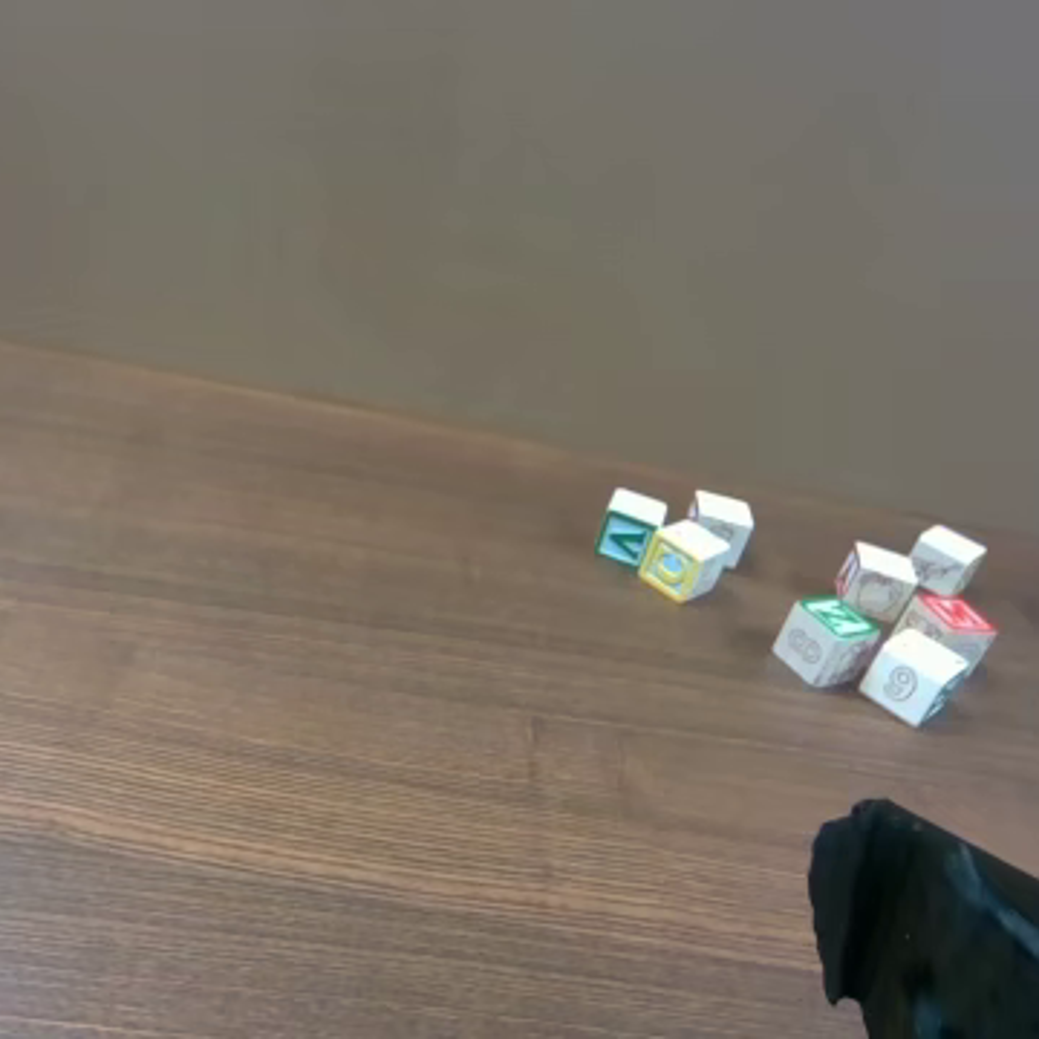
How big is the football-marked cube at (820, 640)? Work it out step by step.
Real size ≈ 4.0 cm
Edges: (788, 618), (862, 668)
Apparent size = √((862 - 788)² + (668 - 618)²) = 89 px
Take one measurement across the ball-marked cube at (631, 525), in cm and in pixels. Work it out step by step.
Real size ≈ 4.0 cm
Edges: (618, 562), (643, 494)
Apparent size = √((643 - 618)² + (562 - 494)²) = 72 px
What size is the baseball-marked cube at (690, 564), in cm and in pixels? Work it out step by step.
Real size ≈ 4.1 cm
Edges: (651, 541), (718, 581)
Apparent size = √((718 - 651)² + (581 - 541)²) = 78 px
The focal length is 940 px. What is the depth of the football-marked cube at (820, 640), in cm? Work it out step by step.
Distance = focal length × real size / apparent size = 940 × 4.0 / 89 = 42.2 cm
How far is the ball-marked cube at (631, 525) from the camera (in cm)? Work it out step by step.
Distance = focal length × real size / apparent size = 940 × 4.0 / 72 = 52.2 cm
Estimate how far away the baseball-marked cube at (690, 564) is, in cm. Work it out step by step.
Distance = focal length × real size / apparent size = 940 × 4.1 / 78 = 49.4 cm
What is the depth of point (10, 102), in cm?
54.5
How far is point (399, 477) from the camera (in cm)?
55.3
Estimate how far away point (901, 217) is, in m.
0.559
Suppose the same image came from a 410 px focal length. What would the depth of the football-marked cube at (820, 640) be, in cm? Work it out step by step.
Distance = focal length × real size / apparent size = 410 × 4.0 / 89 = 18.4 cm
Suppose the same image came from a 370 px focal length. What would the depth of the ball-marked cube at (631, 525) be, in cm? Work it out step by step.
Distance = focal length × real size / apparent size = 370 × 4.0 / 72 = 20.6 cm
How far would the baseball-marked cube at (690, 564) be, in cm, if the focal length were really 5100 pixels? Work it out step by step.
Distance = focal length × real size / apparent size = 5100 × 4.1 / 78 = 268.1 cm
